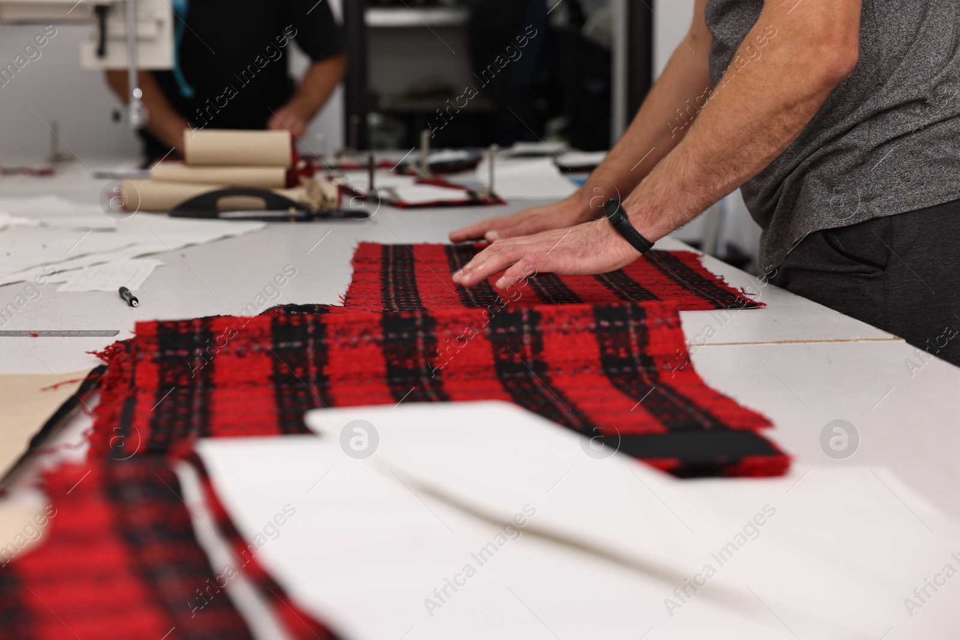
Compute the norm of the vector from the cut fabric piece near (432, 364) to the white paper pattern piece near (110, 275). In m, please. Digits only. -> 0.631
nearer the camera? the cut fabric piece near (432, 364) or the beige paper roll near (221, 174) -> cut fabric piece
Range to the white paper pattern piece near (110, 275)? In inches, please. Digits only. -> 68.1
